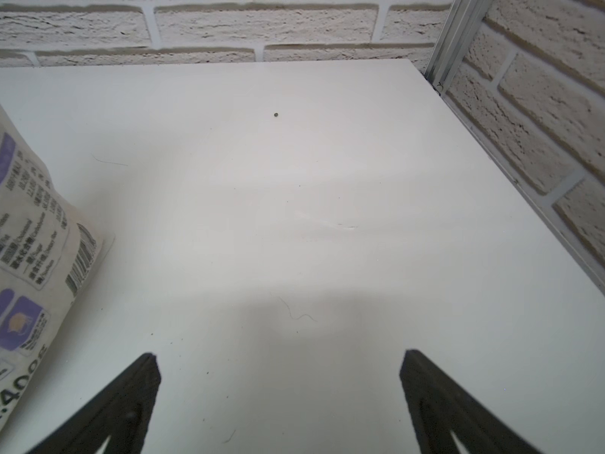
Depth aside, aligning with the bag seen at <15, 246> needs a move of 4.8 inches to the left and 1.1 inches up.
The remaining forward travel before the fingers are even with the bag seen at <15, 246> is 1.4 inches.
